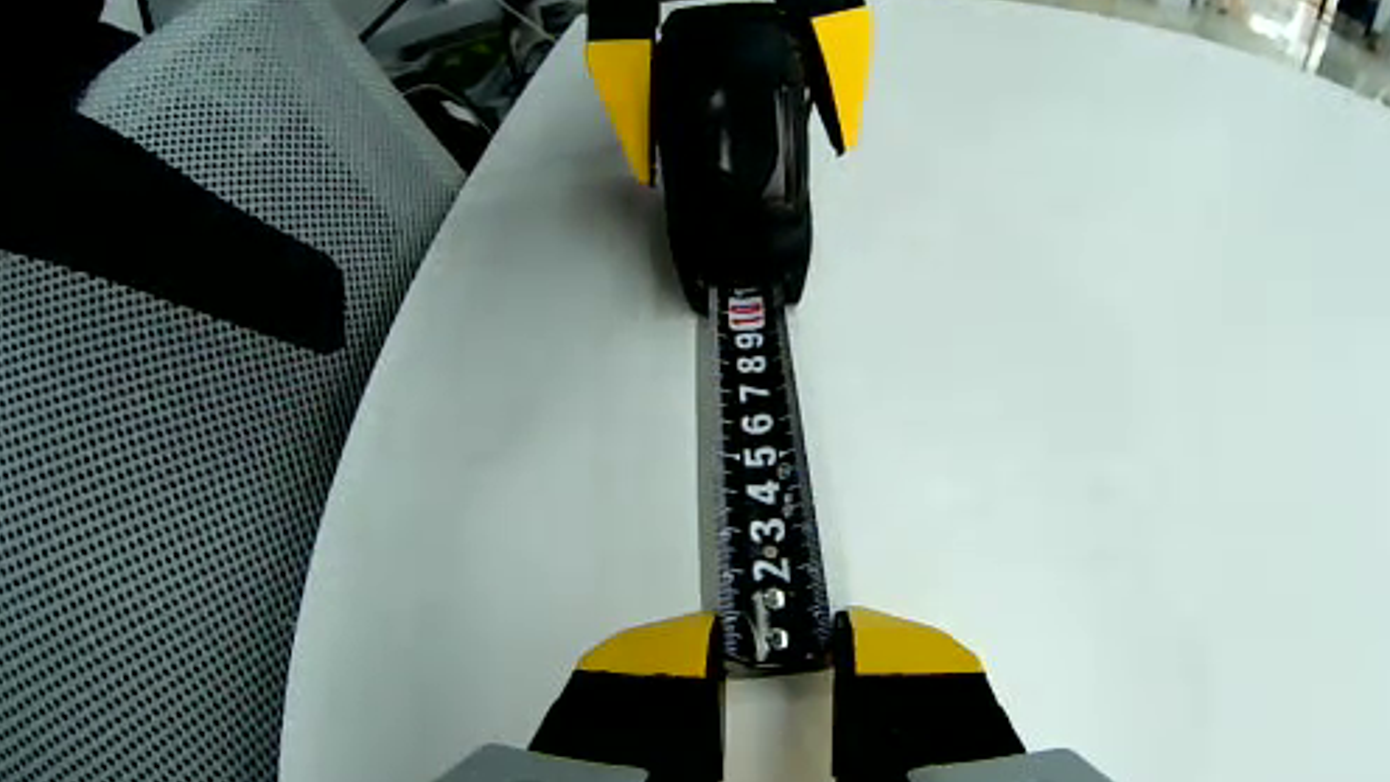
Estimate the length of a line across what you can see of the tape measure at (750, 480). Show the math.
Actual span ≈ 2.2 cm
Edges: (715, 482), (807, 478)
Span in pixels = √((807 - 715)² + (482 - 478)²) = 92 px
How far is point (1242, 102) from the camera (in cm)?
34.2
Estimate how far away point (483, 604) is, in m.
0.127
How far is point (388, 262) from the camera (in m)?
0.235
